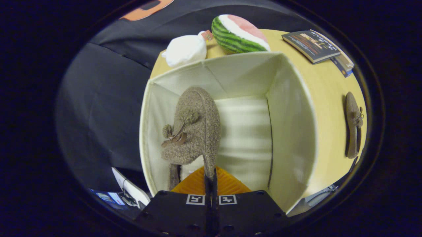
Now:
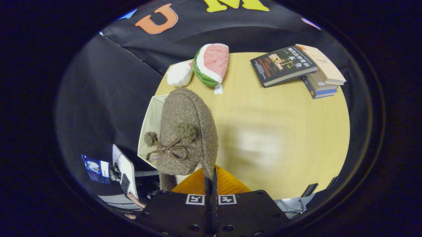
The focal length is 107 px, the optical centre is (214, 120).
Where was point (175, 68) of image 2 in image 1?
[182, 40]
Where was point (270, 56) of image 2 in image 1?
[302, 35]
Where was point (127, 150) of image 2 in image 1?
[130, 171]
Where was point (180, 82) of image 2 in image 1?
[194, 57]
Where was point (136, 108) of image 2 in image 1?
[124, 117]
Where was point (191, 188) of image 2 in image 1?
on the gripper
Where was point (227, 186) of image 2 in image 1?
on the gripper
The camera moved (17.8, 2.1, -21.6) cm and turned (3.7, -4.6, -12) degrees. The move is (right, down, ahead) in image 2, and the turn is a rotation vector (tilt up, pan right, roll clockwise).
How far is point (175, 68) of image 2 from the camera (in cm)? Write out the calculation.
Match in image 1: (182, 40)
Lens distortion: too large to triangulate
Depth by eye ≈ 45.8 cm
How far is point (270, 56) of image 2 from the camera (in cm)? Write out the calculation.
Match in image 1: (302, 35)
Lens distortion: too large to triangulate
Depth by eye ≈ 33.7 cm
